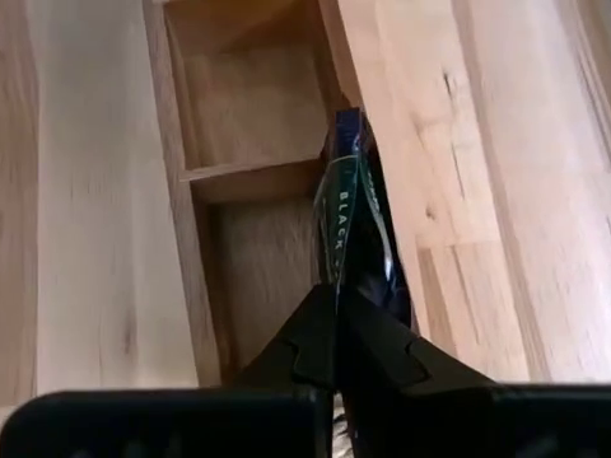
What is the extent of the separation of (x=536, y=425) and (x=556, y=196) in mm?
210

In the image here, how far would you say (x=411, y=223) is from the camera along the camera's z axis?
8.09 inches

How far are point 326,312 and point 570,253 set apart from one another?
0.578 ft

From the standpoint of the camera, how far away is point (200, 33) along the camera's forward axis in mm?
182

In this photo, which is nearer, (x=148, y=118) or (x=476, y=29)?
(x=148, y=118)

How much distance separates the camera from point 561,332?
0.654 feet

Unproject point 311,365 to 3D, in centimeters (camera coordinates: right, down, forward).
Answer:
(0.1, 2.1, 6.4)

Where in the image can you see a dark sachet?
(354, 202)

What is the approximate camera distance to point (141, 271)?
0.191 metres

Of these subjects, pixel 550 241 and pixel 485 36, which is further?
pixel 485 36

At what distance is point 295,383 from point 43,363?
0.171 metres

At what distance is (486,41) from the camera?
0.228 metres

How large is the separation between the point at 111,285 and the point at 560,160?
0.233 metres

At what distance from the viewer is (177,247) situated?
0.635 feet

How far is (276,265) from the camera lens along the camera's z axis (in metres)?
0.194

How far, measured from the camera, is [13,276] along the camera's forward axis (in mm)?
187

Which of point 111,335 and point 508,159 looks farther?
point 508,159

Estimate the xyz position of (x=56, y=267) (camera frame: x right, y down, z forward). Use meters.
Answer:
(-0.115, 0.018, 0.189)
